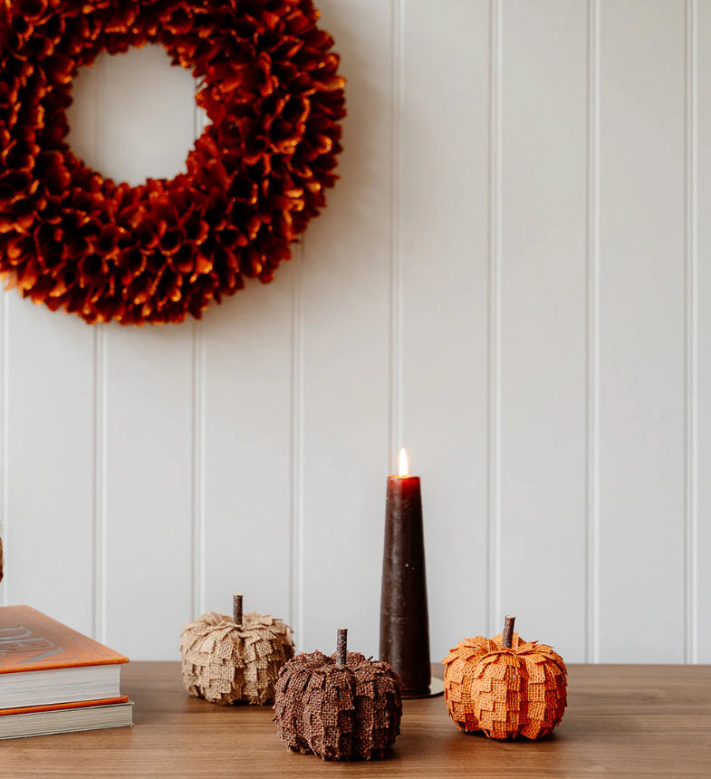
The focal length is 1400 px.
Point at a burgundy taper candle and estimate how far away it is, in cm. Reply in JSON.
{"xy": [404, 587], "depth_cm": 125.1}
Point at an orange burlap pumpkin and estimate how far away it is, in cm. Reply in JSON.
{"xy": [504, 687], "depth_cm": 110.3}
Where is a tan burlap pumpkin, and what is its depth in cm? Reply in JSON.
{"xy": [235, 657], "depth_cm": 119.5}
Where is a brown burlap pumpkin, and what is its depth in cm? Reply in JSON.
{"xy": [338, 706], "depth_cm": 105.8}
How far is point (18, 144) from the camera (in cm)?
133.3
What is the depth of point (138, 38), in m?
1.408
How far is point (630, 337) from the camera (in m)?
1.456
